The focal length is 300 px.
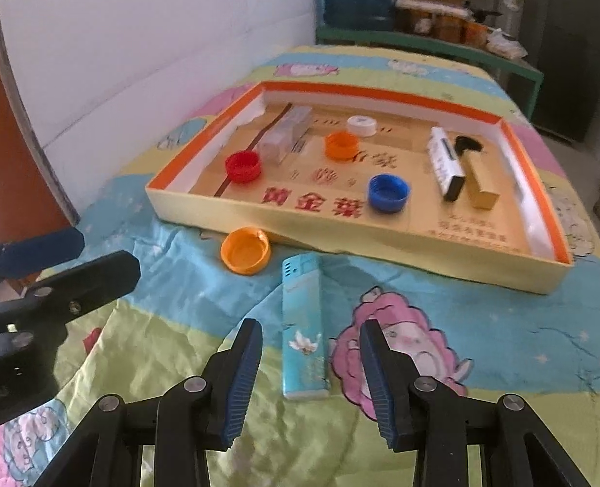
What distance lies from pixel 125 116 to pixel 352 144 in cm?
25.0

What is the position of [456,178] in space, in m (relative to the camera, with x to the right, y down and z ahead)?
(0.117, -0.049, 0.200)

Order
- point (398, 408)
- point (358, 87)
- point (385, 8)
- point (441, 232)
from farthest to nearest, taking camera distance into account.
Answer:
point (385, 8), point (358, 87), point (441, 232), point (398, 408)

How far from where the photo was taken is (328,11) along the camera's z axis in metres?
0.817

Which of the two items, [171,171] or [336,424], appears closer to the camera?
[336,424]

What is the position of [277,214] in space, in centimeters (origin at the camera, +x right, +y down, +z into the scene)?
(-1.3, -1.7, 17.3)

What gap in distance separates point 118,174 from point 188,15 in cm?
24.5

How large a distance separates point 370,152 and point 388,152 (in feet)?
0.056

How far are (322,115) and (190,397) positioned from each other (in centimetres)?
32.0

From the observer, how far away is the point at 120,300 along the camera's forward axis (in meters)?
0.171

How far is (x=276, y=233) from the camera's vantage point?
18.8 centimetres

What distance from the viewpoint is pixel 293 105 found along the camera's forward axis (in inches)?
13.73

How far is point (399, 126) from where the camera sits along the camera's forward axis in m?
0.301

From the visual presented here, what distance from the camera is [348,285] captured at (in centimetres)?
17.3

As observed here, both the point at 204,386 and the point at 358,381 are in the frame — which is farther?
the point at 358,381

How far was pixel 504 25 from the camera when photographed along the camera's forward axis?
48.14 inches

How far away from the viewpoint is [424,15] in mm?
736

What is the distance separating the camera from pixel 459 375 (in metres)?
0.130

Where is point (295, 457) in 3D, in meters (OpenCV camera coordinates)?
(-0.003, 0.097, 0.112)

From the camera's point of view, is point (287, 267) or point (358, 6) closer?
point (287, 267)

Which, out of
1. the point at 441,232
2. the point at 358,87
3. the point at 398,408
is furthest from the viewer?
the point at 358,87

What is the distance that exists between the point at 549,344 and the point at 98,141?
0.420 m

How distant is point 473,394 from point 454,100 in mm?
419
